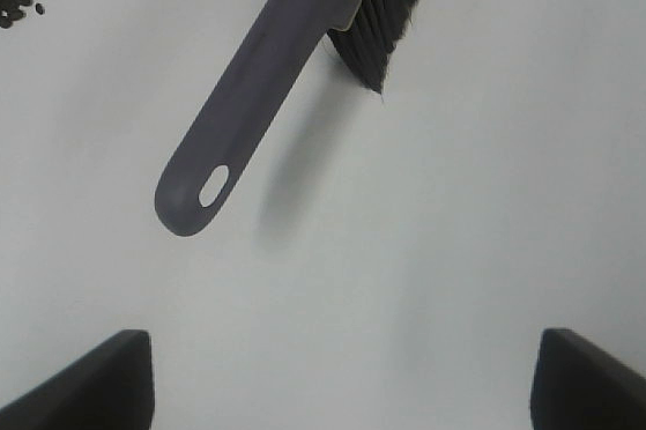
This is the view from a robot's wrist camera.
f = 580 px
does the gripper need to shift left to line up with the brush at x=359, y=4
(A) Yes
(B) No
(B)
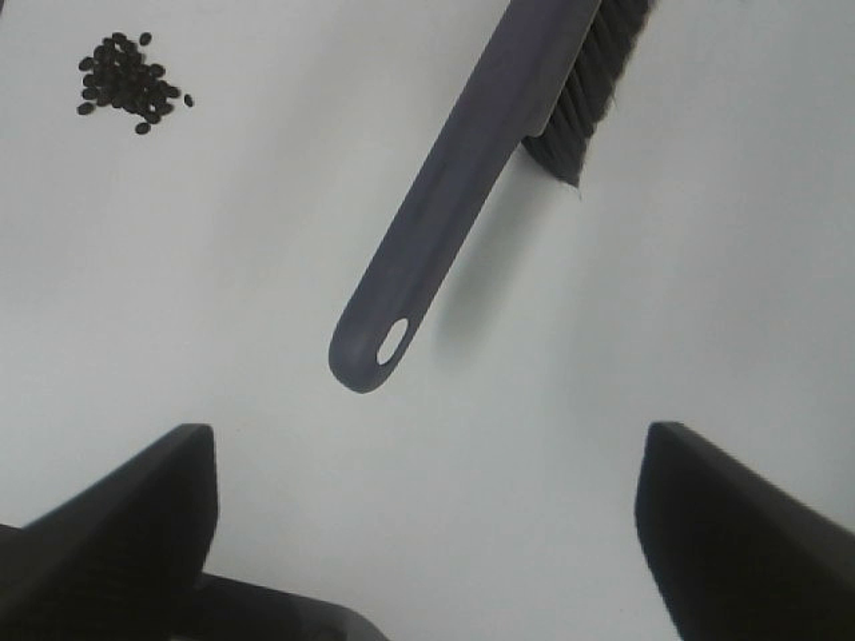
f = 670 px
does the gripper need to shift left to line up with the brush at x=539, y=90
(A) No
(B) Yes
(A)
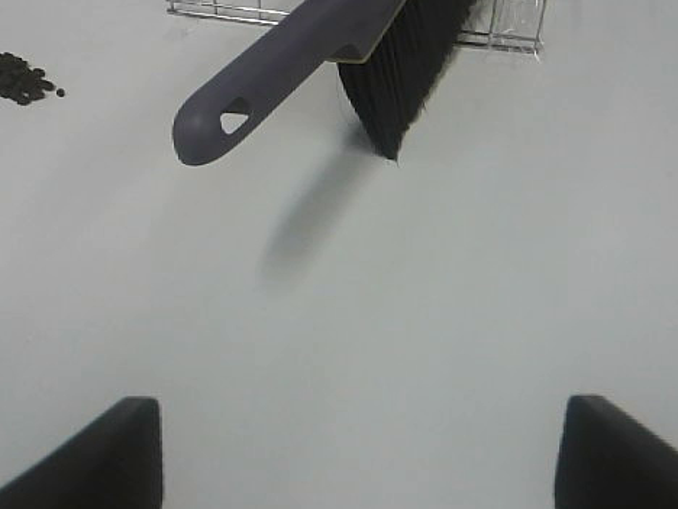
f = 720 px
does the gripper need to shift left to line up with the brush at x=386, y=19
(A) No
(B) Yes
(A)
